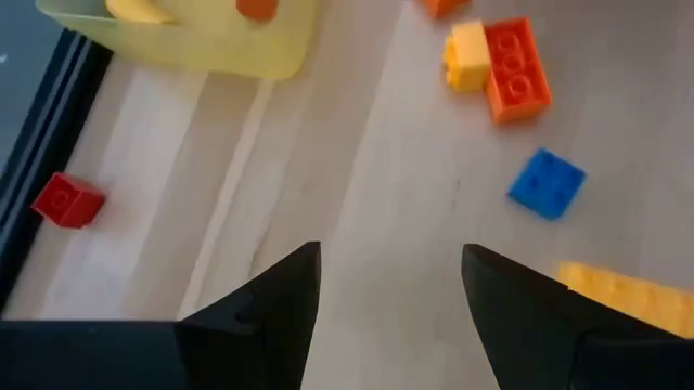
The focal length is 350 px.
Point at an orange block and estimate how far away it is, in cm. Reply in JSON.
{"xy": [518, 95], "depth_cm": 22.1}
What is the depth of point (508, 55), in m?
0.228
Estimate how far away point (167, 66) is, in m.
0.297
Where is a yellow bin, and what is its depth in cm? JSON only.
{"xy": [215, 41], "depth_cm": 22.6}
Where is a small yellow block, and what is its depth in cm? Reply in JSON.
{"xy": [466, 50], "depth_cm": 22.3}
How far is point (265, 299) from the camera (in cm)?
6.8
